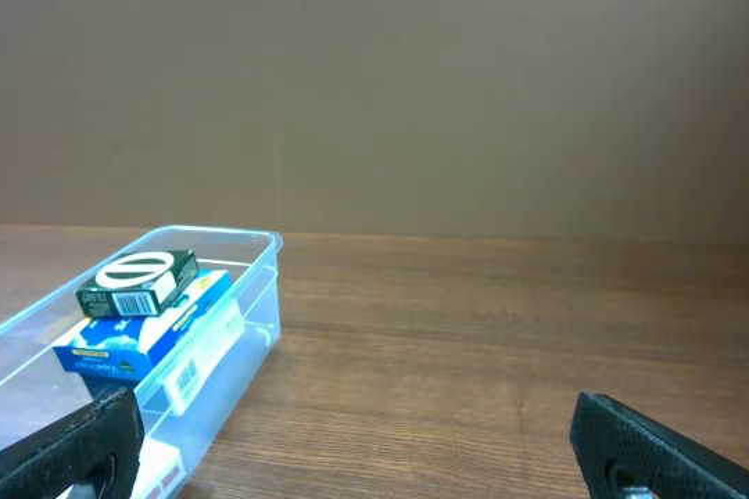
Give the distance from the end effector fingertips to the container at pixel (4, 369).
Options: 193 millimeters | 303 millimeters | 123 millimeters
303 millimeters

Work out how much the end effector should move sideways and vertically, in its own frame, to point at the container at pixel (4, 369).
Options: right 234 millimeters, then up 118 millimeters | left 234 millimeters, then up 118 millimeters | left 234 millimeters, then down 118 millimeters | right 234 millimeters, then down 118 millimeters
left 234 millimeters, then down 118 millimeters

